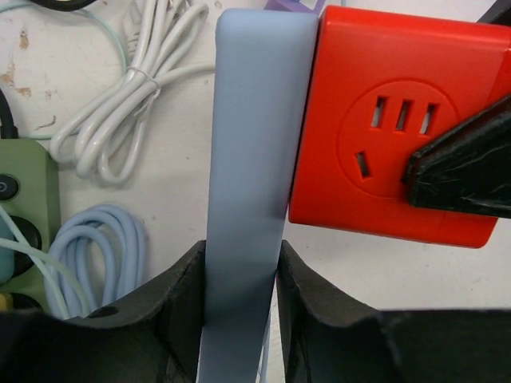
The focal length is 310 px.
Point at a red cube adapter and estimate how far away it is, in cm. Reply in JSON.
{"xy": [398, 79], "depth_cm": 7.5}
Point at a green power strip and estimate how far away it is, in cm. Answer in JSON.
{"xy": [29, 171], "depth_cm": 18.9}
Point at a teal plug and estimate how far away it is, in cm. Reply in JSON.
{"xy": [5, 254], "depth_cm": 16.8}
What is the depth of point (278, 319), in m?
0.256
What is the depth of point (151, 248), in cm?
23.1
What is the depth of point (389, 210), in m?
0.088
